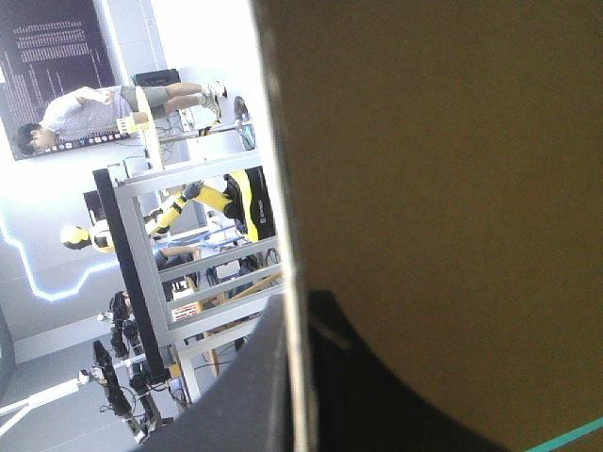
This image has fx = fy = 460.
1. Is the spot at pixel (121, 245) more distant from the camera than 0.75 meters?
Yes.
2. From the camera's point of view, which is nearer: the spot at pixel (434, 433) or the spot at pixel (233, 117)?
spot at pixel (434, 433)
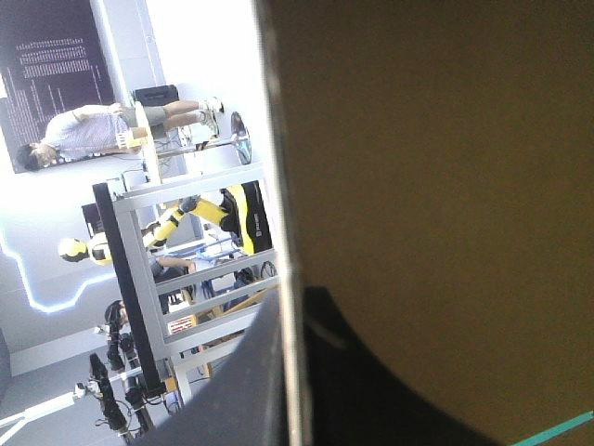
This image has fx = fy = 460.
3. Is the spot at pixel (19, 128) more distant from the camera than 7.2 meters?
No.
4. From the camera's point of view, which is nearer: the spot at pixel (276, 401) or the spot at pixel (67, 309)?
spot at pixel (276, 401)
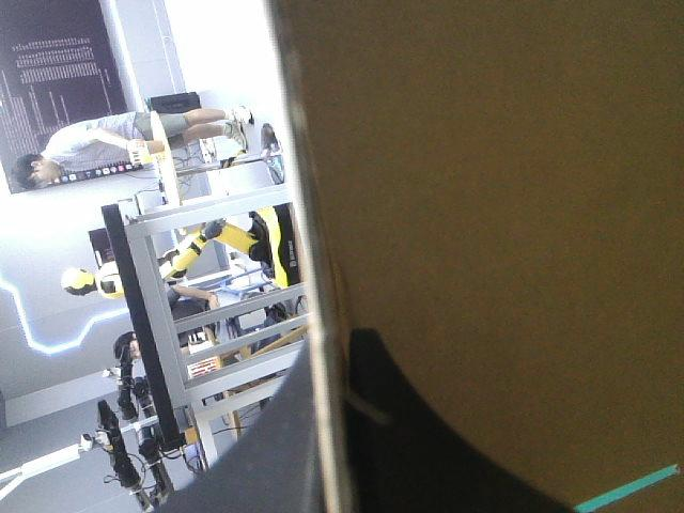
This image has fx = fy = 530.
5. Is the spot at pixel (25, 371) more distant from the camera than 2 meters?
Yes.
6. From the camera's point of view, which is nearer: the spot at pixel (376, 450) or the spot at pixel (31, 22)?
spot at pixel (376, 450)
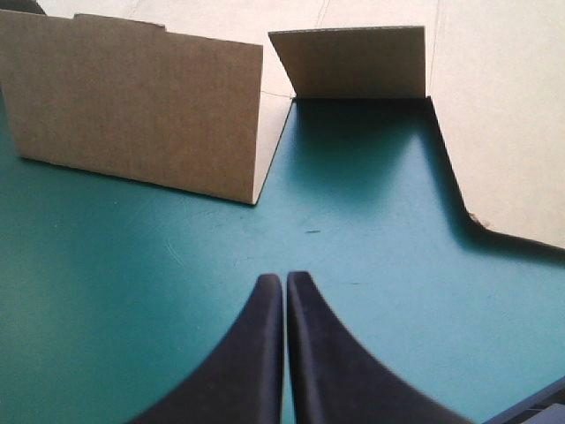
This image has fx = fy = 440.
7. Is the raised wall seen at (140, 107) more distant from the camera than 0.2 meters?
Yes.
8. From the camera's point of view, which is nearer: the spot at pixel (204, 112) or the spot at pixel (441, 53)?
spot at pixel (204, 112)
